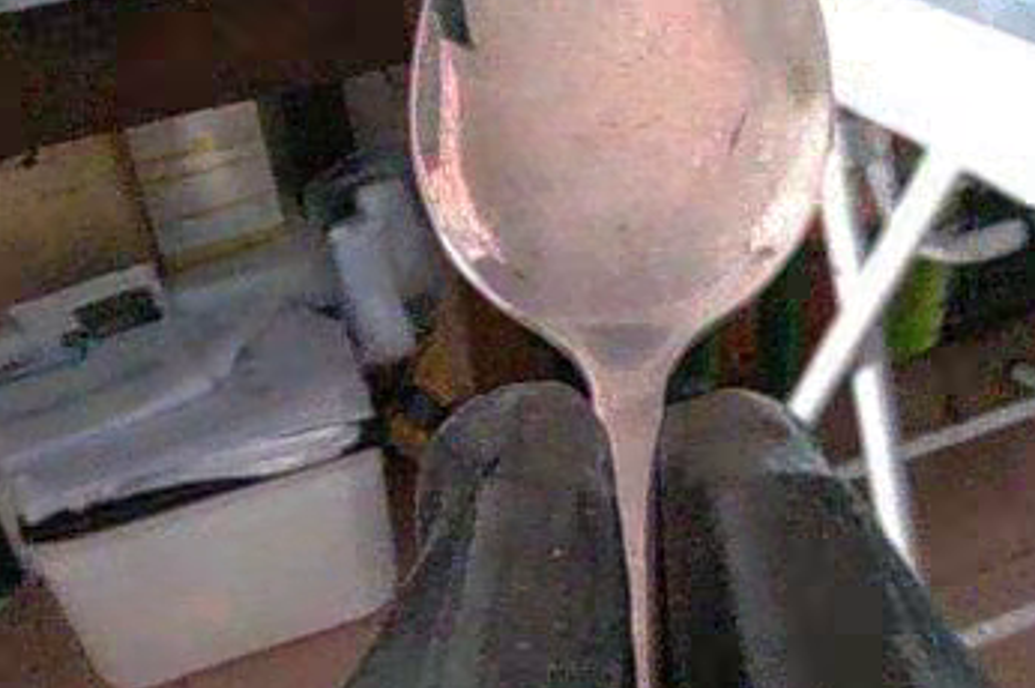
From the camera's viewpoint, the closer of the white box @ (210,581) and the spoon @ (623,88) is the spoon.
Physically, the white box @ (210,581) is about 28.5 cm in length.
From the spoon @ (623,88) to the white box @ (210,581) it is 100.7 cm.
